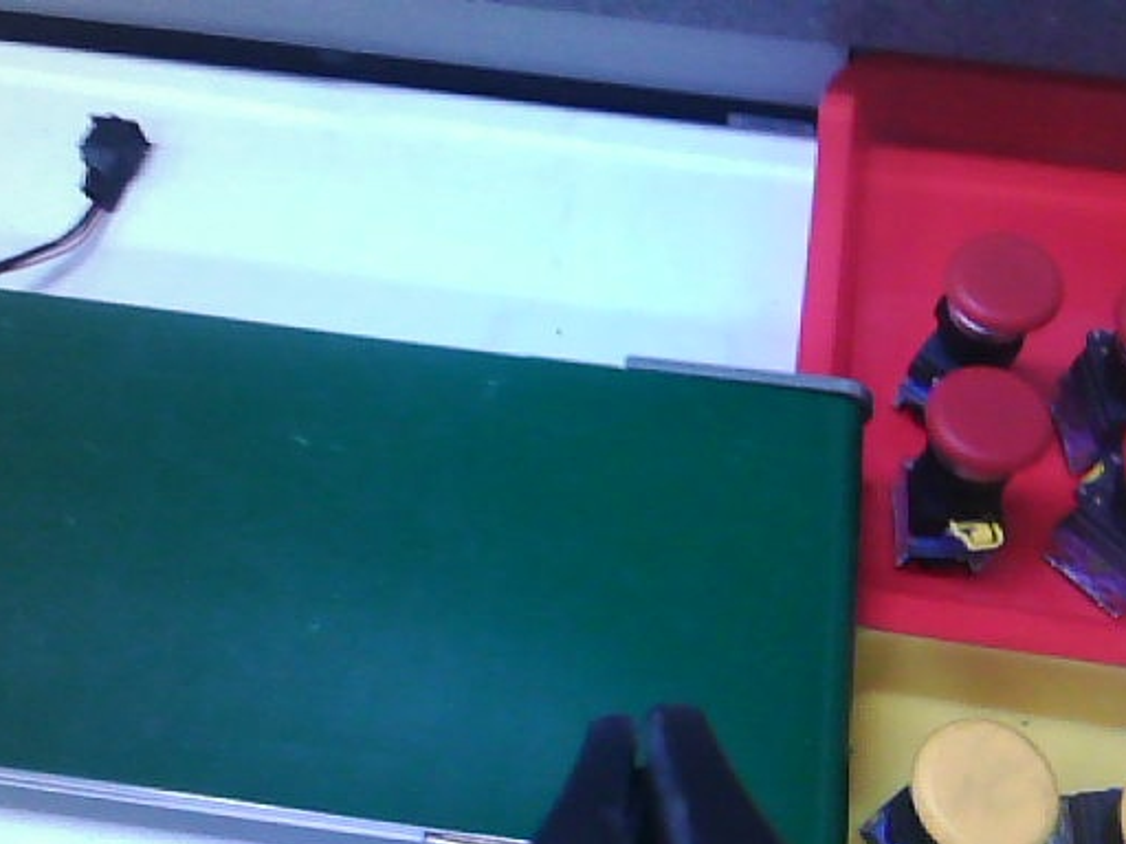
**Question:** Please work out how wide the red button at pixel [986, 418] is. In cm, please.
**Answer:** 3.6 centimetres

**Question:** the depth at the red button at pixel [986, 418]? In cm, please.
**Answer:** 33.3 centimetres

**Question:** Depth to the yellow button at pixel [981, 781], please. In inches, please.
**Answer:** 11.3 inches

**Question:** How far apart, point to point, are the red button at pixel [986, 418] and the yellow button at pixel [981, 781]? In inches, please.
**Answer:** 4.4 inches

